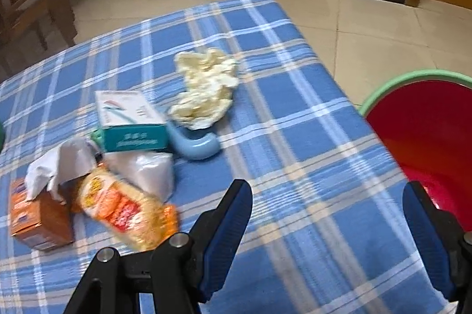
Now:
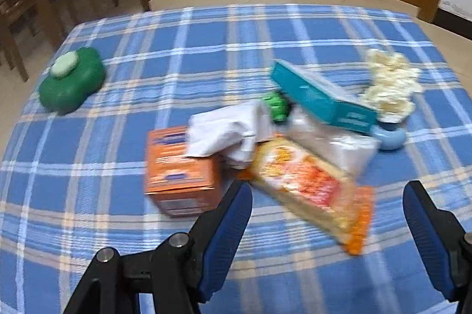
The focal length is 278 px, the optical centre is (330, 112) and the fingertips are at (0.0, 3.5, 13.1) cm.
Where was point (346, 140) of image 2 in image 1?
[139, 161]
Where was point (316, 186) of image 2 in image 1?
[118, 212]
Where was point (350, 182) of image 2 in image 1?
[151, 203]
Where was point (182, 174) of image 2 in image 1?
[25, 216]
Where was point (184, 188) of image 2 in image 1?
[26, 227]
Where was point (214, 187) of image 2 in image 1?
[42, 223]
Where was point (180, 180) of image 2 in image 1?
[24, 221]
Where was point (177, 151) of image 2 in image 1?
[23, 197]
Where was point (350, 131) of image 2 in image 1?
[143, 151]
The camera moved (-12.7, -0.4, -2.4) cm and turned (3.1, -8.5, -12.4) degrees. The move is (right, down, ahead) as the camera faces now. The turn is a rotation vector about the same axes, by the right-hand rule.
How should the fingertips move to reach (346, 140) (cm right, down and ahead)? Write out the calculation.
In image 1: (139, 161)
Lens distortion: too large to triangulate
Depth by eye ≈ 20.0 cm
Right of the camera = (x − centre x) × depth / focal length = (346 − 330) × 20.0 / 278 = 1.2 cm
Down from the camera = (y − centre y) × depth / focal length = (140 − 112) × 20.0 / 278 = 2.0 cm
From the fingertips = (right, down, depth) − fingertips = (1.2, 2.0, 20.0) − (0.0, 3.5, 13.1) = (1.2, -1.5, 6.9) cm
Is that point where the fingertips would close? no
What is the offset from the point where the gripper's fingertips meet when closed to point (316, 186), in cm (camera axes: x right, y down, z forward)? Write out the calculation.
In image 1: (118, 212)
Lens distortion: too large to triangulate
Depth by eye ≈ 18.2 cm
Right of the camera ≈ -0.9 cm
Down from the camera ≈ 5.0 cm
From the fingertips = (right, down, depth) − fingertips = (-0.9, 5.0, 18.2) − (0.0, 3.5, 13.1) = (-0.9, 1.5, 5.1) cm
Is that point where the fingertips would close? no
